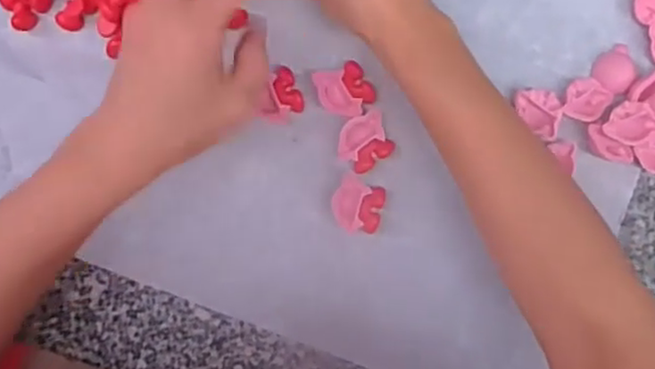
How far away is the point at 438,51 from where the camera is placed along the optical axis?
1.198 feet

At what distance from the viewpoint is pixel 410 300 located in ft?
1.431

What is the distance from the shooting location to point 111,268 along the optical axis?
43.7cm

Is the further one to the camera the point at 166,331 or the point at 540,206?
the point at 166,331

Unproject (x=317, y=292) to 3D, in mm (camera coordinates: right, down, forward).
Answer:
(-7, 74, 442)

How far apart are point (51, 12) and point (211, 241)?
0.184 m

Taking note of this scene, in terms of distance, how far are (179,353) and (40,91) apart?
0.198 metres

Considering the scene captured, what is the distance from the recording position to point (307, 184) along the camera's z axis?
44.4cm

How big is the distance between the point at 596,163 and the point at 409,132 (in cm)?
13.3

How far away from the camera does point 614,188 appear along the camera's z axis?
43.9 centimetres

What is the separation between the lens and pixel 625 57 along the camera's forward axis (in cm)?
43.4

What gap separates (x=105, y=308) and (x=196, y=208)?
0.090 m

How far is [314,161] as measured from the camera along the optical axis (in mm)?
442

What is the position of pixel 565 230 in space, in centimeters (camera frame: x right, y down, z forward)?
(12.7, 2.5, 33.9)

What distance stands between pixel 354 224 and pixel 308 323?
77mm

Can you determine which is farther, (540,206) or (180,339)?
(180,339)

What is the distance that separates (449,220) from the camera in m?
0.438

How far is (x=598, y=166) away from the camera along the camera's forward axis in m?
0.441

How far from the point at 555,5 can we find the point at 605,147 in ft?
0.335

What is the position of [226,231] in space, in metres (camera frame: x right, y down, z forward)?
(-0.069, 0.033, 0.444)
